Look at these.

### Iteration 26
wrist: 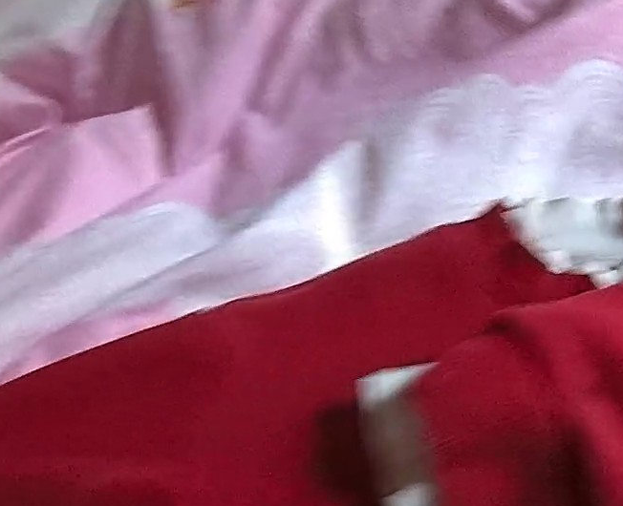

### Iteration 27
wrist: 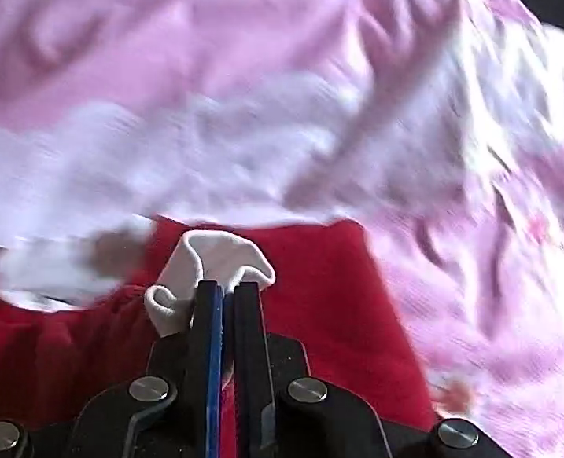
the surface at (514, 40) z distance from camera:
40.5 centimetres.
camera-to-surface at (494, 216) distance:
35.6 centimetres.
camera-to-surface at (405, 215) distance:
35.0 centimetres.
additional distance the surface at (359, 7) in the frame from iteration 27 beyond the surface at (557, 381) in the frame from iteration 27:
12.8 centimetres.
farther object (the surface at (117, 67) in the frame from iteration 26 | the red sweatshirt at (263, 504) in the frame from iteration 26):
The surface at (117, 67) in the frame from iteration 26.
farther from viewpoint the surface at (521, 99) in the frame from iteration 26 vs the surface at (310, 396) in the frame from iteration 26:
The surface at (521, 99) in the frame from iteration 26.
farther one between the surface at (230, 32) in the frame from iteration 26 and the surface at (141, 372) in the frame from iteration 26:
The surface at (230, 32) in the frame from iteration 26.
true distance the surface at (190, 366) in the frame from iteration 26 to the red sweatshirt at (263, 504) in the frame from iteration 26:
7.9 centimetres.
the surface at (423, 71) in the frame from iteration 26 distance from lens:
38.0 centimetres.
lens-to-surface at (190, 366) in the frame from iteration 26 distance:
23.8 centimetres.
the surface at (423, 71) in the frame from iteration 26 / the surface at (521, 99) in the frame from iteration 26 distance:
8.6 centimetres.
